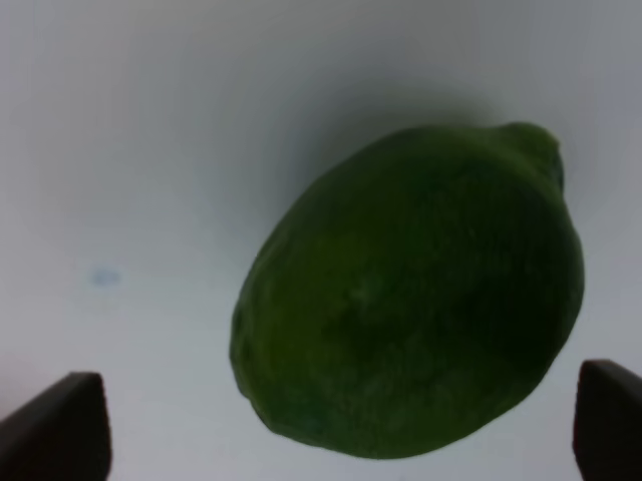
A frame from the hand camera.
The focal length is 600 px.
Question: How much distance separates the camera from point column 231, row 207? In m, please.
Answer: 0.174 m

Question: From the camera, how far is point column 201, row 447? In m, please.
Answer: 0.205 m

Question: Depth-wise, which is further back, point column 71, row 179 or point column 494, row 64?
Answer: point column 71, row 179

